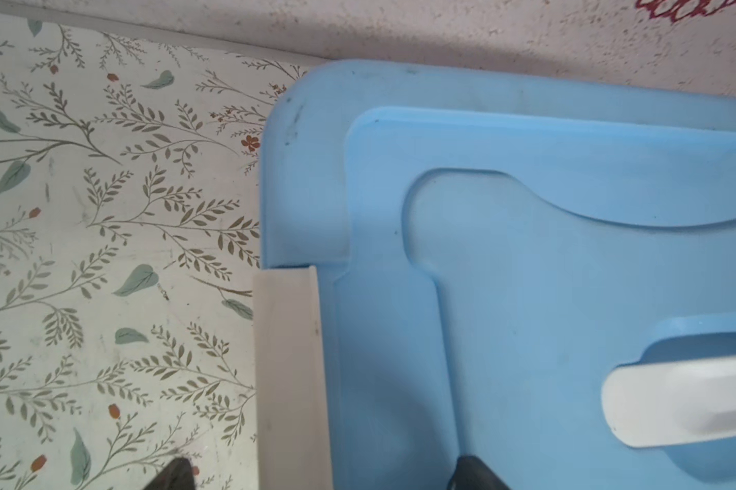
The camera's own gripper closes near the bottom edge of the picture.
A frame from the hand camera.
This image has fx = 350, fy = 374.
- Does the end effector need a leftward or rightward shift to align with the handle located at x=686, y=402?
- Right, as far as I can tell.
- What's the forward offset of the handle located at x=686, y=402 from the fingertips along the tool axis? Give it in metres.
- Still 0.023 m.
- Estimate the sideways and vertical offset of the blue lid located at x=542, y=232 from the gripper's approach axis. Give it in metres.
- Move 0.077 m to the right and 0.047 m up.
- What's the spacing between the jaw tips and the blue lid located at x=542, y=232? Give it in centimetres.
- It measures 10.5 cm.
